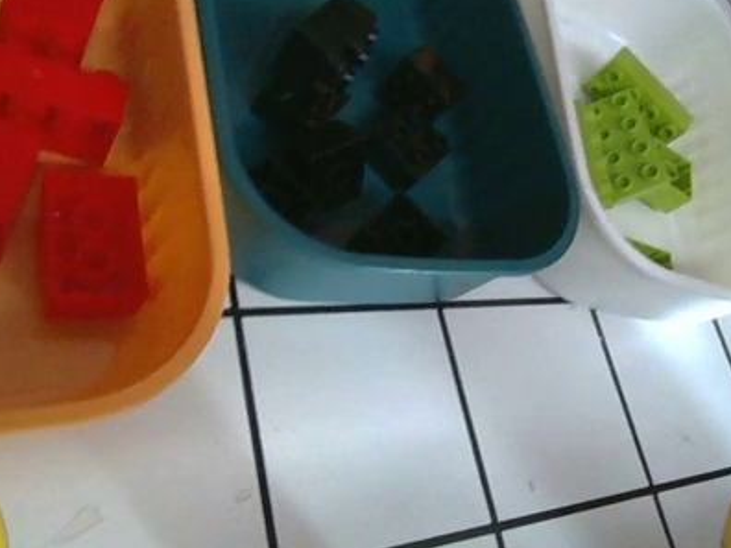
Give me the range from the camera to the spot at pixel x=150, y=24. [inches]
Around 11.0 in.
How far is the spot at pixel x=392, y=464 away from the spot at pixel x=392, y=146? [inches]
About 5.6 in apart.
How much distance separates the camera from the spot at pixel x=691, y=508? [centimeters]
I'd say 36.7 cm.
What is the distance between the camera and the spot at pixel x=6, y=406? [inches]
It's 9.2 in away.
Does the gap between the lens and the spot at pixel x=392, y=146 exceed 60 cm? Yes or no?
No.
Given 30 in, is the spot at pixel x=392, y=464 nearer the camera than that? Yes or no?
Yes.
